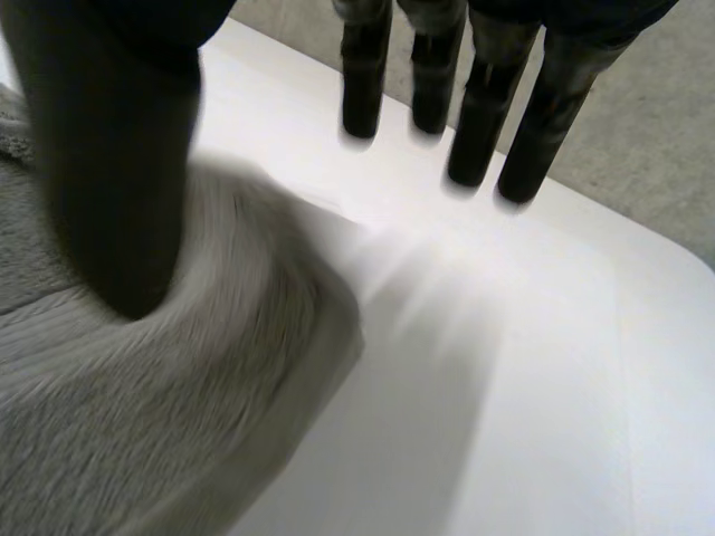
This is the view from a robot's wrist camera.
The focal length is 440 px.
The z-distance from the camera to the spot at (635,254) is 45.4 centimeters.
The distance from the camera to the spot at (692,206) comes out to 51.2 centimeters.
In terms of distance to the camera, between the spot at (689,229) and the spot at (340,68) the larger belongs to the spot at (340,68).
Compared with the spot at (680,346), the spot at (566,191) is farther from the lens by 21.2 centimeters.
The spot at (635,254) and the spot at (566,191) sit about 12.6 centimeters from each other.
